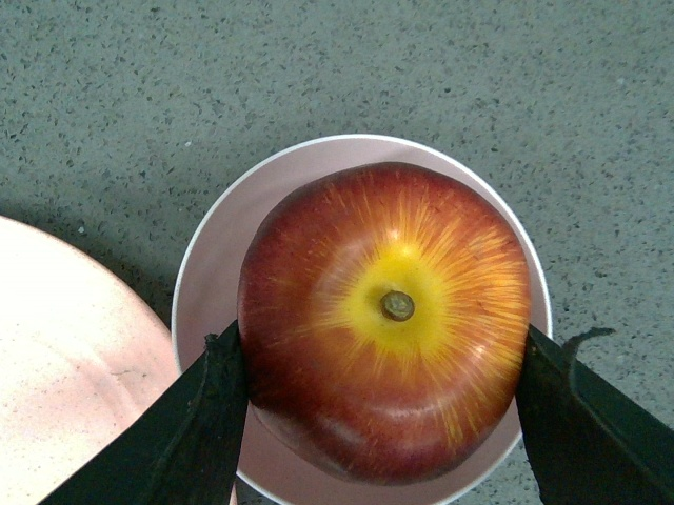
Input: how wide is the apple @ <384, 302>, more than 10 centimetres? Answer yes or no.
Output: no
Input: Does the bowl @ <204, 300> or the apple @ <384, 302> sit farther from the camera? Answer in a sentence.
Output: Of the pair the bowl @ <204, 300> and the apple @ <384, 302>, the one farther out is the bowl.
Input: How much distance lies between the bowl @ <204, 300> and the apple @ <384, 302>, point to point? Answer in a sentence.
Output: The real-world distance between the bowl @ <204, 300> and the apple @ <384, 302> is approximately 70 millimetres.
